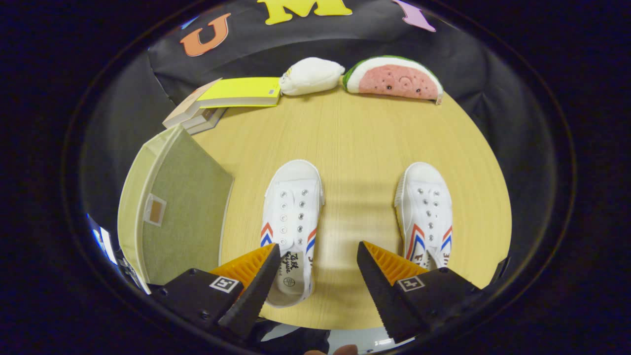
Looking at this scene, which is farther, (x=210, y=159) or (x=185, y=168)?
(x=210, y=159)

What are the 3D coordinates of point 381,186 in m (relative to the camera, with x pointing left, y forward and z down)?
(-0.093, 0.228, 0.008)

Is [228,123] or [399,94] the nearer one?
[399,94]

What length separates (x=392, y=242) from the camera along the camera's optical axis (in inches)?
7.23

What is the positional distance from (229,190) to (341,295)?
28.6cm

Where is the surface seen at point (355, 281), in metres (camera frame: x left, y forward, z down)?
(-0.047, 0.165, 0.153)

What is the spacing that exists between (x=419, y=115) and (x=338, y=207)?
319 mm

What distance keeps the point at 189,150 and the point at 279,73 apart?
1.838 ft

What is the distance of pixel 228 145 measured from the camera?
34.5cm

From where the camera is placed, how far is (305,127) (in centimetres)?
32.8

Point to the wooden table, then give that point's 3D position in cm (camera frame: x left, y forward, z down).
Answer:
(365, 142), at (-8.3, 27.6, -8.1)

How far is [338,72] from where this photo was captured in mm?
325

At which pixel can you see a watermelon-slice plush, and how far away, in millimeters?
[394,79], 271 millimeters

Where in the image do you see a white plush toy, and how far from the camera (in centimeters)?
[310, 76], 31.7 centimeters

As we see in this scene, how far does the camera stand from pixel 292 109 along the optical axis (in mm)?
379

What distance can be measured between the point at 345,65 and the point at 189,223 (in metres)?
0.722

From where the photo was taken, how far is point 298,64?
312 mm

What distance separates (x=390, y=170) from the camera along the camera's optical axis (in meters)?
0.238

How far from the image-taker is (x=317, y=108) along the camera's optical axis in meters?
0.363

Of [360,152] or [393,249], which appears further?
[360,152]

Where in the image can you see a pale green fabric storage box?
(172, 207)
